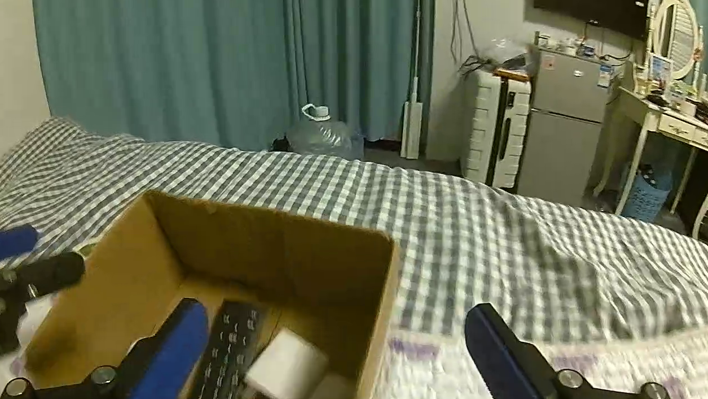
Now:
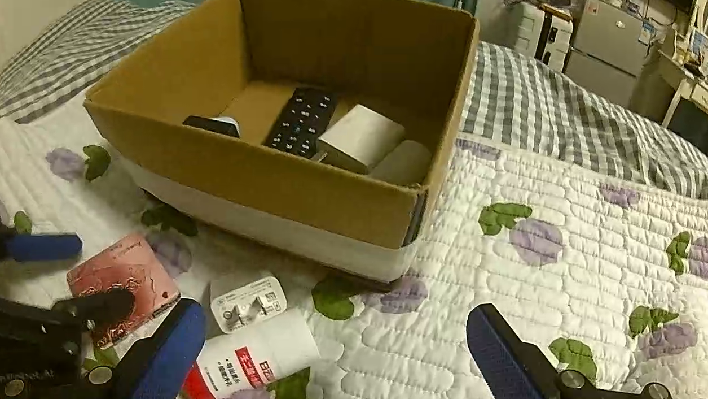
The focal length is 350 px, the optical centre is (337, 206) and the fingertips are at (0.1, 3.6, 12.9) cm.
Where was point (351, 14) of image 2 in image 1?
[262, 232]
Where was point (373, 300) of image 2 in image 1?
out of view
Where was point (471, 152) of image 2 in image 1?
[406, 356]
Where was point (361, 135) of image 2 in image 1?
[285, 375]
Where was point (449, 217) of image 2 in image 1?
out of view
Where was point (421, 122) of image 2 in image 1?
[347, 342]
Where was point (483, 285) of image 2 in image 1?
out of view
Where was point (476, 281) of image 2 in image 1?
out of view
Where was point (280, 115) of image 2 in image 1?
[209, 341]
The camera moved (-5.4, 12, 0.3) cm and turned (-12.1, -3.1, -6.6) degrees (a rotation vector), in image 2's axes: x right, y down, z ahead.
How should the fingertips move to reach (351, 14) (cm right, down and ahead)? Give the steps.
Same point in image 1: (262, 232)
Lens distortion: too large to triangulate
Depth ≈ 26.0 cm
Right of the camera ≈ 1.1 cm
Down from the camera ≈ -16.1 cm
Offset = (right, down, depth) - fingertips = (1.1, -16.1, 26.0) - (0.1, 3.6, 12.9) = (1.0, -19.7, 13.1) cm
Between the fingers? no
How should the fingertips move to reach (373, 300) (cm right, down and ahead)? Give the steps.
Same point in image 1: out of view, so can't triangulate
Depth ≈ 20.6 cm
Right of the camera ≈ 2.2 cm
Down from the camera ≈ 5.7 cm
Offset = (right, down, depth) - fingertips = (2.2, 5.7, 20.6) - (0.1, 3.6, 12.9) = (2.1, 2.1, 7.7) cm
Between the fingers? no
